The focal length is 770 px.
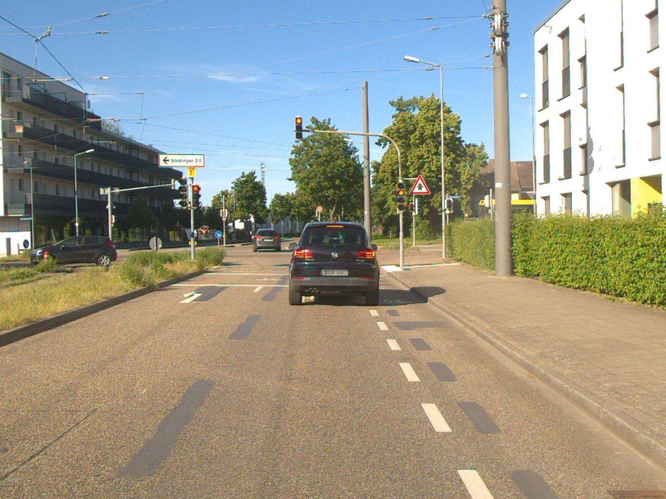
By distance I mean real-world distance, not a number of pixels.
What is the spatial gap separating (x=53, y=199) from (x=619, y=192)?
60536mm

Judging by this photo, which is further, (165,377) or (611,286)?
(611,286)

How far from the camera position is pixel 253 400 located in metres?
7.03

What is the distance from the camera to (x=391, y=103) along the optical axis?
76.3m

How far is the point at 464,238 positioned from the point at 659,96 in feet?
34.8

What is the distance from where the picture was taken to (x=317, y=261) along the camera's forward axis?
49.5ft

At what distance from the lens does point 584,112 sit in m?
26.4

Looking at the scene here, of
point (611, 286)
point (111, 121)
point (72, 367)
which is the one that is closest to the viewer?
point (72, 367)

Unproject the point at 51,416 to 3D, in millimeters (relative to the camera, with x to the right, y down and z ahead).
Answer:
(-2266, 1286, 6378)

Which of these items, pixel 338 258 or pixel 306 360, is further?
pixel 338 258

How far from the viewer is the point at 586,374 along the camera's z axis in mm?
7552

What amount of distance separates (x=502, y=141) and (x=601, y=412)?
53.7 feet

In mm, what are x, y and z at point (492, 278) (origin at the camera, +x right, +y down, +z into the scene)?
(4455, 766, 21408)

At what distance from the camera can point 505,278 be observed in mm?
21305

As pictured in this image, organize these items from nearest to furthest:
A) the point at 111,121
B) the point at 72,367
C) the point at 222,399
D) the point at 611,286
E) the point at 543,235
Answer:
the point at 222,399, the point at 72,367, the point at 611,286, the point at 543,235, the point at 111,121

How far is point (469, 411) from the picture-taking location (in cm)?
672

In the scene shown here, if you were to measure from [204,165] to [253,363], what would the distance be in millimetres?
22580

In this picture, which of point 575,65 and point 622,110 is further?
point 575,65

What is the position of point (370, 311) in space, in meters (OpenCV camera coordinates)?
(0.72, 1.12, 14.75)

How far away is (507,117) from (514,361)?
45.9 ft

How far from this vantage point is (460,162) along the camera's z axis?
2454 inches

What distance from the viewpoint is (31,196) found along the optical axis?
238 ft

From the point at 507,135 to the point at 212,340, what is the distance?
45.0 ft
